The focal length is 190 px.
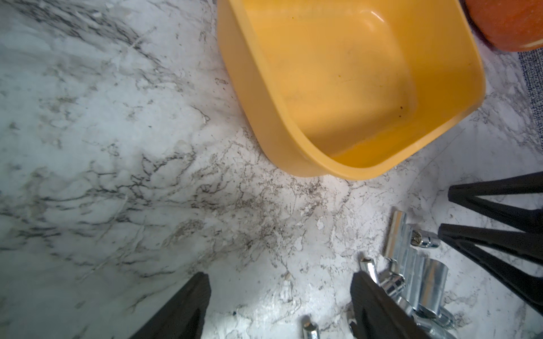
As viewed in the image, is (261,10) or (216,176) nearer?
(216,176)

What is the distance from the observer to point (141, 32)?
0.125 metres

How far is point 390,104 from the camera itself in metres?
0.215

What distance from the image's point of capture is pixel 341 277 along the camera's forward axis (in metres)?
0.156

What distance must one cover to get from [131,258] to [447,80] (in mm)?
308

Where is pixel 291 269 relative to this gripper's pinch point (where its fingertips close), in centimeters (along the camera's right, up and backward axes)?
(1.1, -1.7, -4.5)

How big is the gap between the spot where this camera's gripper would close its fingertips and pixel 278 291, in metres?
0.048

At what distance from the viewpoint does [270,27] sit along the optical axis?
16.0cm

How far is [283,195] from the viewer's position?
14.7 cm

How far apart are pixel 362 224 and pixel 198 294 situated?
146 mm

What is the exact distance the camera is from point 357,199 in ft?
0.579

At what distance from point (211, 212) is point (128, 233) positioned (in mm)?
45

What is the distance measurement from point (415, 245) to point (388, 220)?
38mm

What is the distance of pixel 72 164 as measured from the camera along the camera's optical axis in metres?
0.101

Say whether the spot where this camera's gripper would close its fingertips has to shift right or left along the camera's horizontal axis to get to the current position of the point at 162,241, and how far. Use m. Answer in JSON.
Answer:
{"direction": "left", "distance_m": 0.067}

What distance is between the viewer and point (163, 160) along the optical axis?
11.8cm

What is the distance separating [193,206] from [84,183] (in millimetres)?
56

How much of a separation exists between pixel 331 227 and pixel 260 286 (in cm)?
7.2

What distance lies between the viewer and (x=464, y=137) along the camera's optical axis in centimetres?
27.7

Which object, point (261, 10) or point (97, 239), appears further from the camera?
point (261, 10)

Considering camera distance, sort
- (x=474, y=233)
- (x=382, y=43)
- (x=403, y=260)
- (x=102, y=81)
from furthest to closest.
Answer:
(x=382, y=43), (x=403, y=260), (x=474, y=233), (x=102, y=81)

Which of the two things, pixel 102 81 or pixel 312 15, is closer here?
pixel 102 81

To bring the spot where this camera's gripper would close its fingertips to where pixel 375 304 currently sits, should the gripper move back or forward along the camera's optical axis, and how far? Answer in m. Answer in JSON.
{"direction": "back", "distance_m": 0.024}

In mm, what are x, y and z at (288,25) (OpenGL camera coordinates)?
(11, 123, -169)

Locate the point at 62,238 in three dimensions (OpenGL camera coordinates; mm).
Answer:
(-107, -31, -95)

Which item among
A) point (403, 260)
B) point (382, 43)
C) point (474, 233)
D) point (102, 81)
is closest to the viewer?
point (102, 81)

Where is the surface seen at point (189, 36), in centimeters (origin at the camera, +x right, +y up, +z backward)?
(-6.3, 9.3, -13.8)
